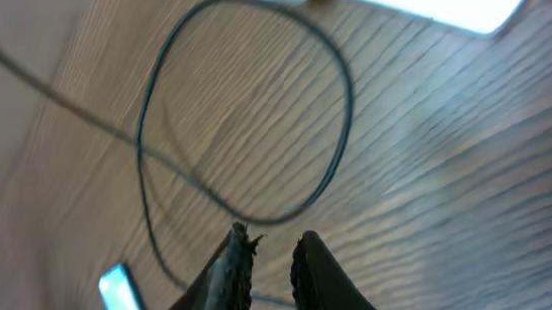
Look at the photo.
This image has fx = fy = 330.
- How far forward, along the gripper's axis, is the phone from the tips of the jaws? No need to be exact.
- about 0.21 metres
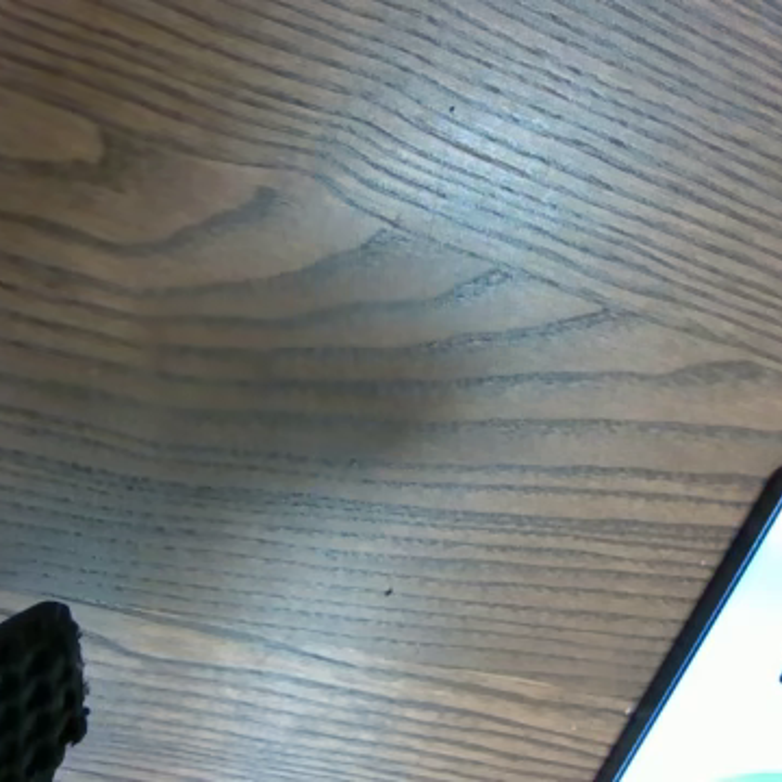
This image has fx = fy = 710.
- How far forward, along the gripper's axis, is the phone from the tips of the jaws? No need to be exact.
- about 0.09 metres
